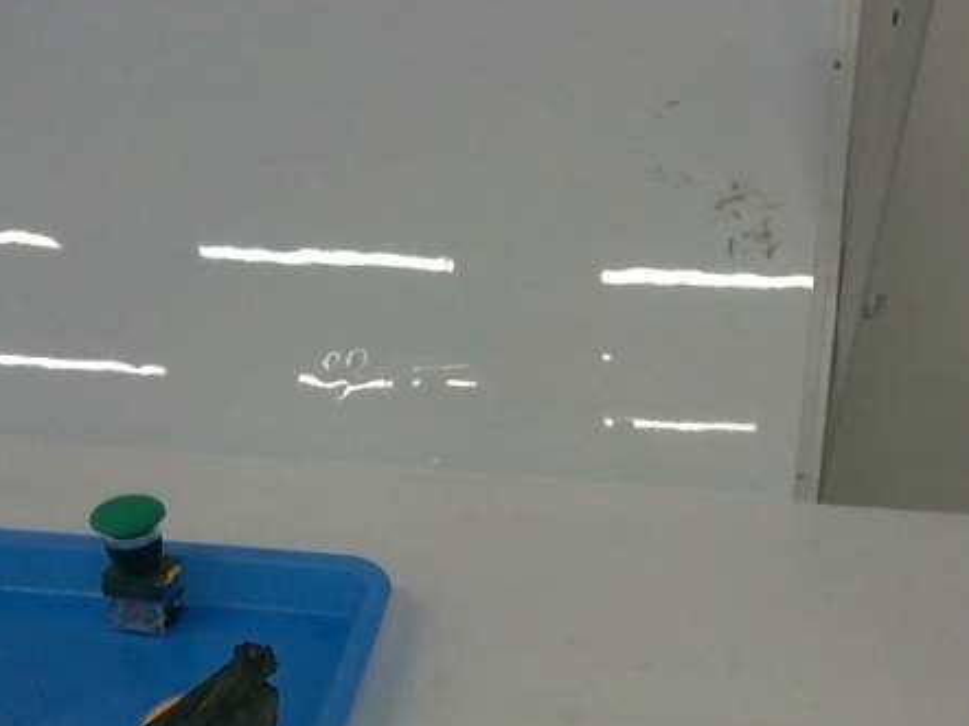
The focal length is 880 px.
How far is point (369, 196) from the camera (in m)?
0.682
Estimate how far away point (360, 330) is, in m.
0.699
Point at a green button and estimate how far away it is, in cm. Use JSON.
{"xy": [128, 514], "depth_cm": 47.5}
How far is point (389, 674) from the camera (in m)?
0.492
